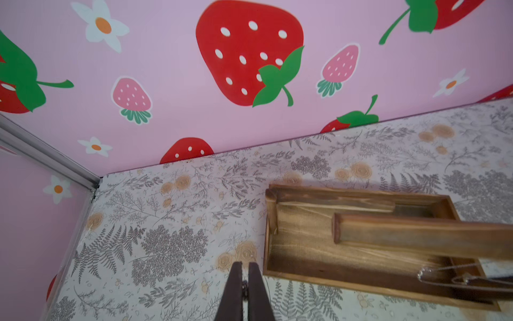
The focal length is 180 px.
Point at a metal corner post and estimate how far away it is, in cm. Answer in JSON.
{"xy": [47, 156], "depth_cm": 38.5}
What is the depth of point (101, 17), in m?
0.255
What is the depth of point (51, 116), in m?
0.361
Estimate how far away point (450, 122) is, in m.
0.394
